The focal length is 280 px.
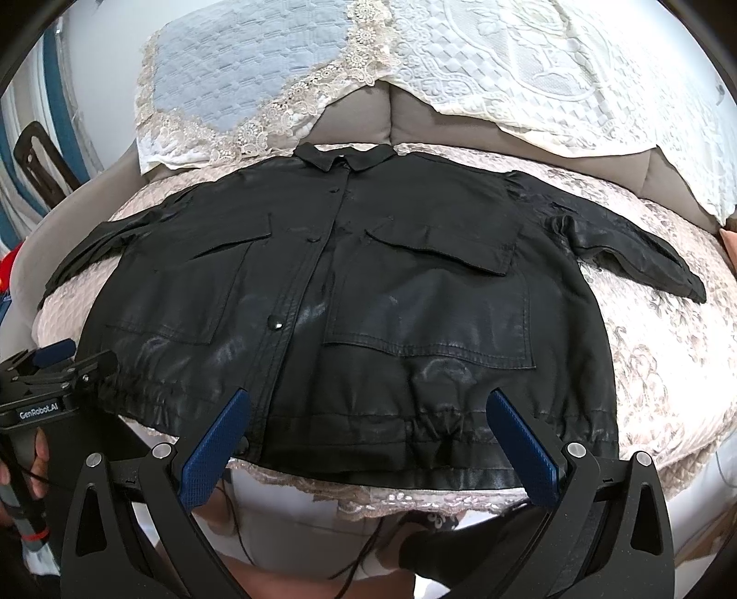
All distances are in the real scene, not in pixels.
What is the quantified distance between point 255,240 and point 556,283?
29.1cm

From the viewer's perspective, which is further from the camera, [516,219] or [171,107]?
[171,107]

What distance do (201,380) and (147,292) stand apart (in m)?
0.121

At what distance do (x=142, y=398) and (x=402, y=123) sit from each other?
1.970 ft

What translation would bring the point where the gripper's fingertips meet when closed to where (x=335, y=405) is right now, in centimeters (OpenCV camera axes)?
(-2.1, 2.1, 3.4)

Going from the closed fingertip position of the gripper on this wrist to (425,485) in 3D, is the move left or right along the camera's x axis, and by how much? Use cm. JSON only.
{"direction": "right", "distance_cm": 3.3}

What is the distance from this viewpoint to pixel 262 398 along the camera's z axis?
0.561 feet

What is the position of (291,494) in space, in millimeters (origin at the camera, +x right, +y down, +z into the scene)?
(-150, 359, 456)

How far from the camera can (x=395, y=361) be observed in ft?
0.582

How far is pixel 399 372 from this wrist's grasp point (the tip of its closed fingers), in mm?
48

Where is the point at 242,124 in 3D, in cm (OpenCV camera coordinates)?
(-24.3, -35.7, 42.4)

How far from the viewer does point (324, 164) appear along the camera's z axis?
394mm

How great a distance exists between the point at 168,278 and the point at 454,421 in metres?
0.273

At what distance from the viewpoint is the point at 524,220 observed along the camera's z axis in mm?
279

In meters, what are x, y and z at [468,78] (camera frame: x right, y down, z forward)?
(0.182, -0.421, 0.366)

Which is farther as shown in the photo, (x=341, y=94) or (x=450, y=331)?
(x=341, y=94)

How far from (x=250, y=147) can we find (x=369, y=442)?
1.802 feet

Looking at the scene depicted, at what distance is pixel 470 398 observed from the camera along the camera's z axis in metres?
0.162

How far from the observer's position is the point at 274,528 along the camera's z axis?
0.417m

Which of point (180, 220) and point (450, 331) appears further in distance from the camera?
point (180, 220)

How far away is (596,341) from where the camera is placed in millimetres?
162

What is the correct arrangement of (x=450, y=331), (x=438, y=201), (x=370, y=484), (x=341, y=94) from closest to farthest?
(x=370, y=484) < (x=450, y=331) < (x=438, y=201) < (x=341, y=94)

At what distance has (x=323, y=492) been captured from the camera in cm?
15.1

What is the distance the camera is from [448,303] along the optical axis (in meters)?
0.201

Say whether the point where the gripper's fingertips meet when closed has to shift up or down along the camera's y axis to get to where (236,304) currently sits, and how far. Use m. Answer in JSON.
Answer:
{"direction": "up", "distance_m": 0.041}

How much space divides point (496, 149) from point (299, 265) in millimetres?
477

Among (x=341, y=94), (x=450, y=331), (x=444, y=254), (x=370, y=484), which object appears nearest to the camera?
(x=370, y=484)
